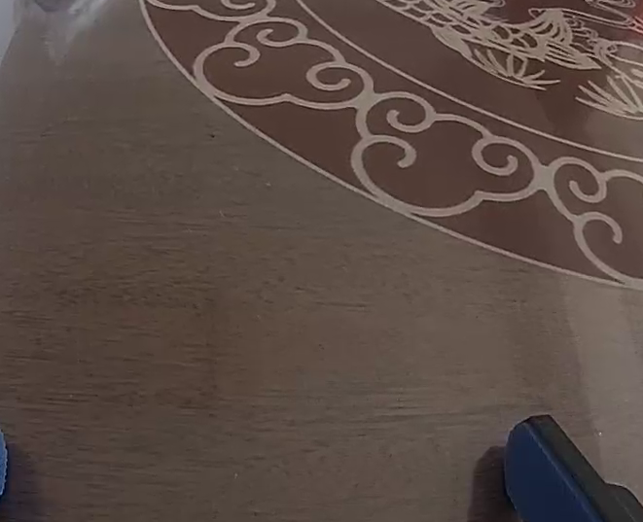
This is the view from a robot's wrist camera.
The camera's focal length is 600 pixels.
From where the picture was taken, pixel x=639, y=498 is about 11.5 cm away.
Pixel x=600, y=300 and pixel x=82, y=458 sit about 12.9 cm from each other.
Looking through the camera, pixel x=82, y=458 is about 11.1 cm away.
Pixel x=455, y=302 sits 14.0 cm from the camera.
